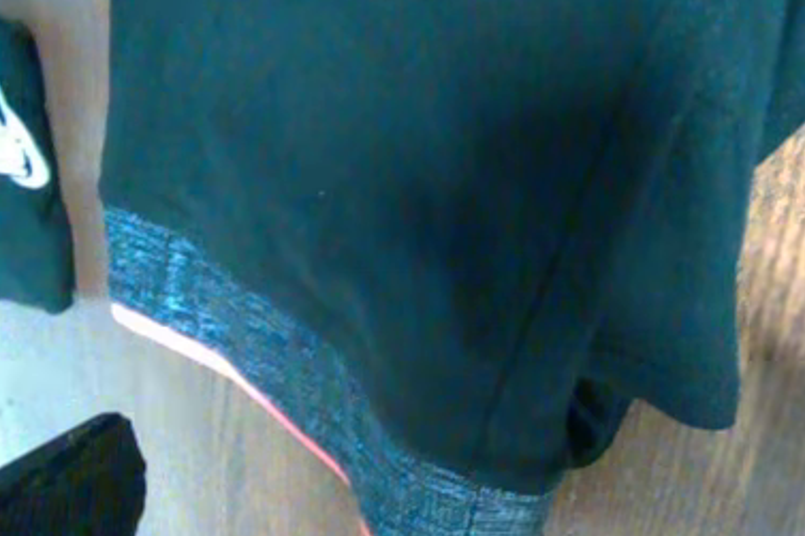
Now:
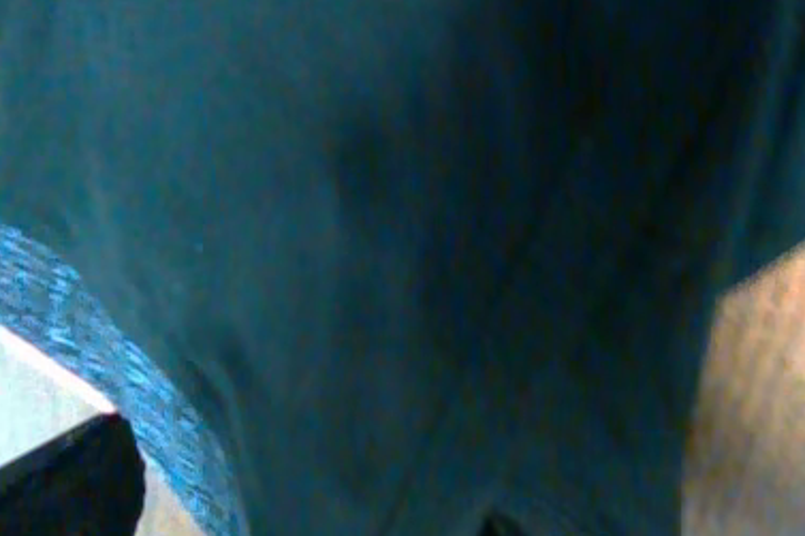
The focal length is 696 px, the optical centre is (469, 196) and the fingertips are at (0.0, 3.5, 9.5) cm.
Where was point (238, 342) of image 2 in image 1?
[360, 262]
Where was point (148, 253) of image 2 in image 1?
[272, 208]
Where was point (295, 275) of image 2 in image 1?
[410, 199]
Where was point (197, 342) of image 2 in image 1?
[321, 273]
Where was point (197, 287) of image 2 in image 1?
[320, 228]
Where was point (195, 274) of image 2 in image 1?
[318, 217]
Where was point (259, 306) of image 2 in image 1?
[380, 224]
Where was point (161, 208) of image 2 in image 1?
[285, 167]
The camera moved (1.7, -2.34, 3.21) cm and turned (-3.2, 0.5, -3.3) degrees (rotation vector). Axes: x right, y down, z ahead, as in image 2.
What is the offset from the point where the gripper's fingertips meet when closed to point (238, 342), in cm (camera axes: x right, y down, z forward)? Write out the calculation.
In image 1: (360, 262)
Lens distortion: small
Without the rotation = (360, 262) rotated by (3.2, -0.5, 3.3) degrees = (352, 216)
Shift in y = 216 - 342 = -126 px
Pixels from centre = 216 - 196 = 20 px
Depth = (focal length * move down - pixels from centre * move ahead) / shift = (696 * (-2.34) - 20 * 3.21) / (-126) = (-1628.64 - 64.2) / (-126) = -1692.84 / (-126) = 13.4 cm
Right of the camera = (x - centre x) * depth / focal length = (238 - 469) * 13.4 / 696 = -4.4 cm
Down from the camera = (y - centre y) * depth / focal length = (342 - 196) * 13.4 / 696 = 2.8 cm
Offset = (right, down, depth) - fingertips = (-4.4, 2.8, 13.4) - (0.0, 3.5, 9.5) = (-4.4, -0.7, 3.9) cm
Between the fingers? no
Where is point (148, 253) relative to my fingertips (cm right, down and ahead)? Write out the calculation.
In image 1: (272, 208)
Lens distortion: small
Without the rotation = (272, 208) rotated by (3.2, -0.5, 3.3) degrees = (266, 158)
Shift in x = 266 - 148 = 118 px
Pixels from centre = 266 - 469 = -203 px
Depth = (focal length * move right - pixels from centre * move ahead) / shift = (696 * 1.7 - (-203) * 3.21) / 118 = (1183.2 - (-651.63)) / 118 = 1834.83 / 118 = 15.5 cm
Right of the camera = (x - centre x) * depth / focal length = (148 - 469) * 15.5 / 696 = -7.1 cm
Down from the camera = (y - centre y) * depth / focal length = (253 - 196) * 15.5 / 696 = 1.3 cm
Offset = (right, down, depth) - fingertips = (-7.1, 1.3, 15.5) - (0.0, 3.5, 9.5) = (-7.1, -2.2, 6.0) cm
Between the fingers? no
